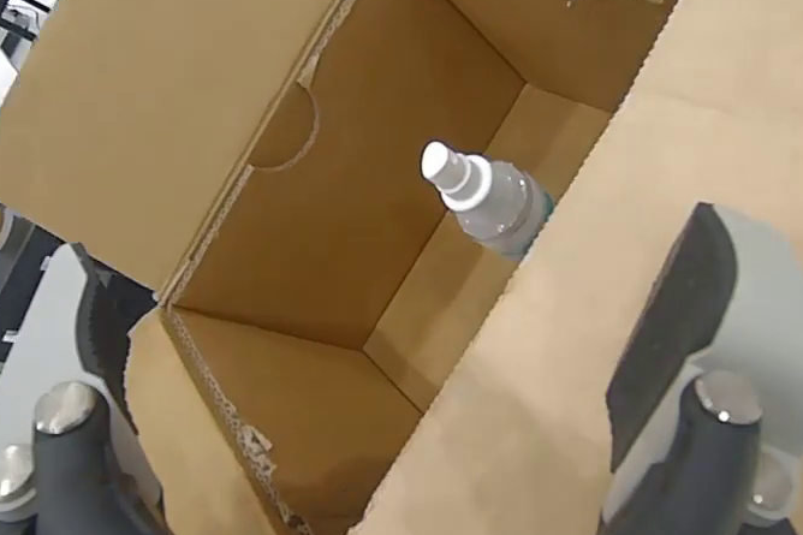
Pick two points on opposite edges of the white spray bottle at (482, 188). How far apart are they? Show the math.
True span ≈ 3.3 cm
Edges: (461, 228), (498, 160)
Span in pixels = √((498 − 461)² + (228 − 160)²) = 77 px
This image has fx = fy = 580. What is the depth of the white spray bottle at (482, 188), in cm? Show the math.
Depth = focal length × true span ÷ span in pixels = 580 × 3.3 ÷ 77 = 24.9 cm
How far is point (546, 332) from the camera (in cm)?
15.3
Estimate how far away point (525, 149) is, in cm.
36.4
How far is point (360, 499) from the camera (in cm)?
24.3
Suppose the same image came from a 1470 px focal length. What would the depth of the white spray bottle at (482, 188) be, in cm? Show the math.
Depth = focal length × true span ÷ span in pixels = 1470 × 3.3 ÷ 77 = 63.0 cm
